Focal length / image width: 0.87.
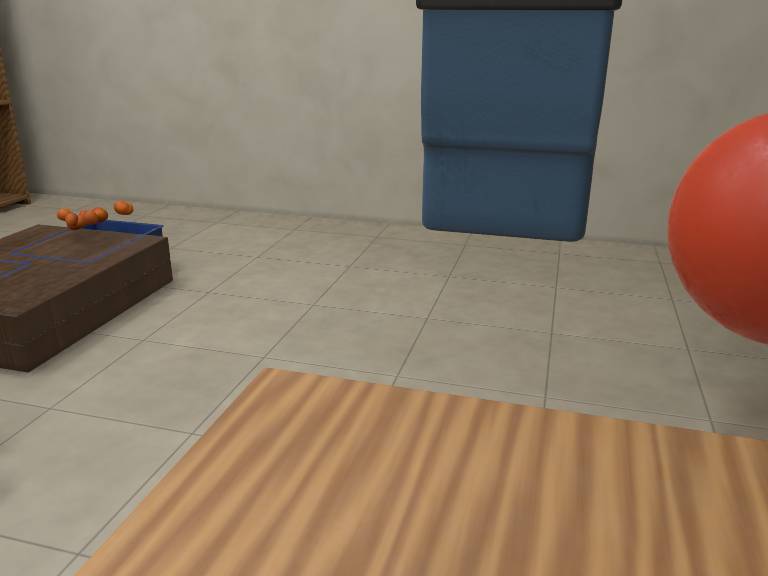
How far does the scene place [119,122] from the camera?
5.136 m

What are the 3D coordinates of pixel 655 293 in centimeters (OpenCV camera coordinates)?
(147.3, 3.0, 363.0)

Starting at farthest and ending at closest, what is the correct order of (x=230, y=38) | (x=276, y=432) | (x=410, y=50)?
(x=230, y=38) → (x=410, y=50) → (x=276, y=432)

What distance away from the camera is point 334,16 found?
4421 mm

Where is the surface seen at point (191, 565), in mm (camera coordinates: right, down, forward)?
(-218, 314, 757)

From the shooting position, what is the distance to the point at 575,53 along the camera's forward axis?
138 millimetres

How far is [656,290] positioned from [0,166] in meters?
4.813

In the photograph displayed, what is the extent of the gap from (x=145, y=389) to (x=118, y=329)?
24.80 inches

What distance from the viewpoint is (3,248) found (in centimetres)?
345.5

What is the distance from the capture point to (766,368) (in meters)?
2.854

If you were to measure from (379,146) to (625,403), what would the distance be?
8.845ft

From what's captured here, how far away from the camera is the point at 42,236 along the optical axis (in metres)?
3.647

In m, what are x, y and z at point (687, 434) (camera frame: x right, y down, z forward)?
(0.455, 0.220, 1.002)

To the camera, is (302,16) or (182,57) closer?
(302,16)

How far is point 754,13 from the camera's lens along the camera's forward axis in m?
3.794

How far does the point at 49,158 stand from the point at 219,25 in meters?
1.915

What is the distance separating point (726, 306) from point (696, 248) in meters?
0.199

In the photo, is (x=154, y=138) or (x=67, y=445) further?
(x=154, y=138)

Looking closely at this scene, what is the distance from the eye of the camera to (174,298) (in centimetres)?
352.2

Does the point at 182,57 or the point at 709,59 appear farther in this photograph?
the point at 182,57

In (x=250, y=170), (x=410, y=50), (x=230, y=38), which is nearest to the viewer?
(x=410, y=50)

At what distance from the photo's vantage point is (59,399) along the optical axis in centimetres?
258.7

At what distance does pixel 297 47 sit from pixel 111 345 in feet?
8.301
